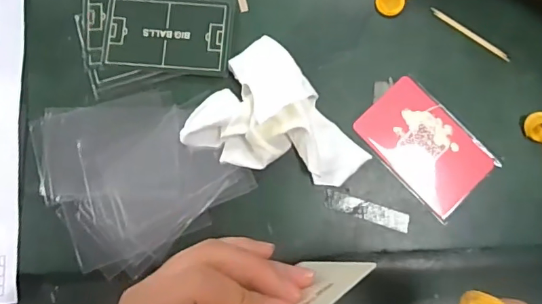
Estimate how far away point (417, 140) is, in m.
0.319
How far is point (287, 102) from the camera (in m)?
0.292
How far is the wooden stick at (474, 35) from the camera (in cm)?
33.2
